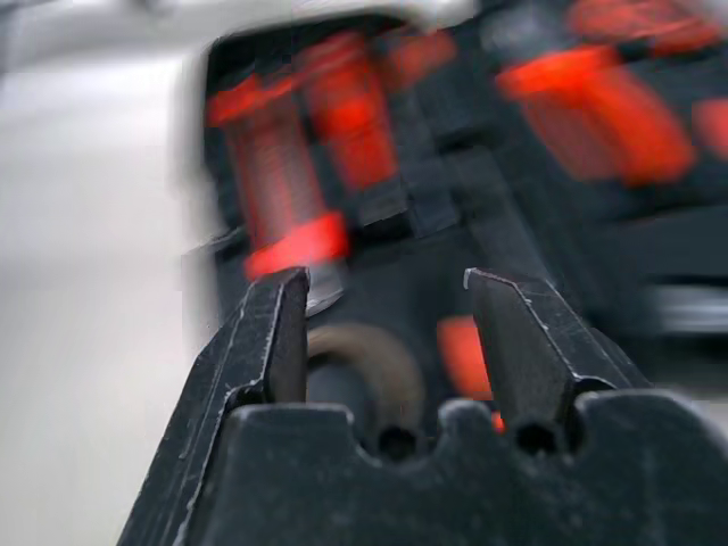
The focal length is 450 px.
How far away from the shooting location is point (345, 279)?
0.17 m

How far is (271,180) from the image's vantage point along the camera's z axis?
7.81 inches

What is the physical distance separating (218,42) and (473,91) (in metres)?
0.14

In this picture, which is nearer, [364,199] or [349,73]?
[364,199]

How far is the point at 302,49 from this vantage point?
0.804 feet

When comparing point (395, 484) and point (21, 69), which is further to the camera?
point (21, 69)

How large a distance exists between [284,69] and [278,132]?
47 mm

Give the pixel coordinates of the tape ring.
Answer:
(364, 354)

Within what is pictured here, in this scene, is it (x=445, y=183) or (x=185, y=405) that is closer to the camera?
(x=185, y=405)

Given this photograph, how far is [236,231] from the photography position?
0.18 meters

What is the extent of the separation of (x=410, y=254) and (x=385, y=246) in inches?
0.47

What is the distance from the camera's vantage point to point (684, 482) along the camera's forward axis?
50 millimetres

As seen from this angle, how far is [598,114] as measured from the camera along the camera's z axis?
212 millimetres

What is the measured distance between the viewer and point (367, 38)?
248mm

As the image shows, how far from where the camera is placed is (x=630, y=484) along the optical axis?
50 mm

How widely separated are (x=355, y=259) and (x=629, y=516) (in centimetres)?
14.2

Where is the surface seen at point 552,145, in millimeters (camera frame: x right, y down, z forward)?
(85, -55, 202)

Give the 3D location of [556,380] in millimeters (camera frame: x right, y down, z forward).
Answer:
(29, 17, 67)
